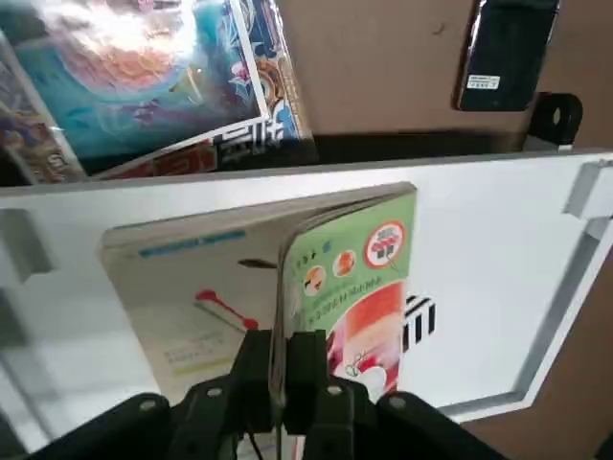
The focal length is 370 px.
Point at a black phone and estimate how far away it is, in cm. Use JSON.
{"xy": [510, 35], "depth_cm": 29.9}
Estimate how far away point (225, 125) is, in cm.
27.8
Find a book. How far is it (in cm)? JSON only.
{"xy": [201, 272], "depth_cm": 19.8}
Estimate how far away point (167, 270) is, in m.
0.192
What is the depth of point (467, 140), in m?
0.346
